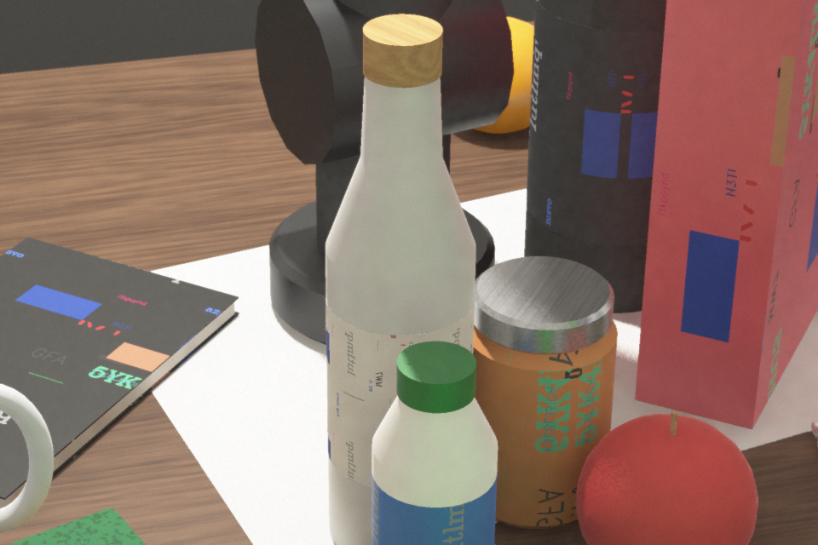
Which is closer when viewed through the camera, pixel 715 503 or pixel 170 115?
pixel 715 503

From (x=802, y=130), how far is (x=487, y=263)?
7.35 inches

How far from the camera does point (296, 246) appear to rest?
3.288 feet

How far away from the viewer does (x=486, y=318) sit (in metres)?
0.817

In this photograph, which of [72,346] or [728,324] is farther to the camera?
[72,346]

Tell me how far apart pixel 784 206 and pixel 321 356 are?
0.241 metres

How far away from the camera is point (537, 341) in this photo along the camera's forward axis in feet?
2.654

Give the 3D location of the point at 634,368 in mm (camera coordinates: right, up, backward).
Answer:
(110, -47, -972)

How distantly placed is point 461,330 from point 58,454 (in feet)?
0.695

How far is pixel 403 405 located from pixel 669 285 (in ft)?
0.671

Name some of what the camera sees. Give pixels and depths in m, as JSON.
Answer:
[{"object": "book", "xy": [89, 344], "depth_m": 0.967}, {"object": "bottle", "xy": [434, 454], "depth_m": 0.746}]

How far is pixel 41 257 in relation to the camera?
1.040 m

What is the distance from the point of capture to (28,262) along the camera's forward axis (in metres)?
1.035

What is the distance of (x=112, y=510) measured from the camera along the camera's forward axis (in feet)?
2.655

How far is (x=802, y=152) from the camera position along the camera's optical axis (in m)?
0.890

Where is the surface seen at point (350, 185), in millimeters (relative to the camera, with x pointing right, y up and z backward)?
(-23, 34, -777)

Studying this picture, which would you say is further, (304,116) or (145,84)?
(145,84)

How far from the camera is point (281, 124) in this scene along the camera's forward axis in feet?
3.176
